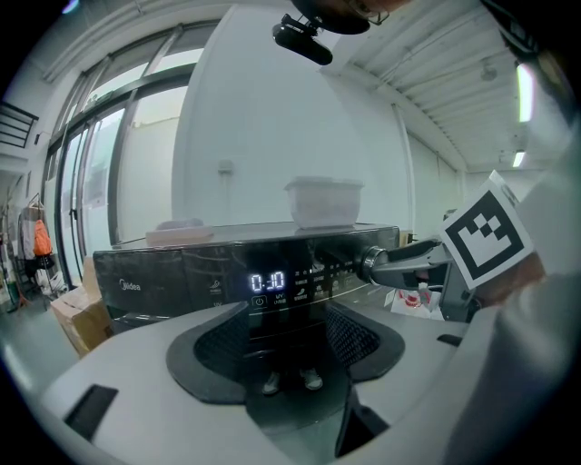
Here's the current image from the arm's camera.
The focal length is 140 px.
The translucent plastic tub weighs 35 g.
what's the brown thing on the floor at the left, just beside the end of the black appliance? It's a cardboard box.
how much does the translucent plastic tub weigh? 35 g
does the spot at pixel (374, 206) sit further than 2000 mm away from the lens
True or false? false
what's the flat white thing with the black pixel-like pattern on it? a fiducial marker
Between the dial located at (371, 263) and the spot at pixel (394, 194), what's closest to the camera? The dial located at (371, 263), I think.
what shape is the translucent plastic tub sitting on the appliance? roughly rectangular
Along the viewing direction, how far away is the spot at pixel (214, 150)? Roughly 772 mm from the viewpoint.
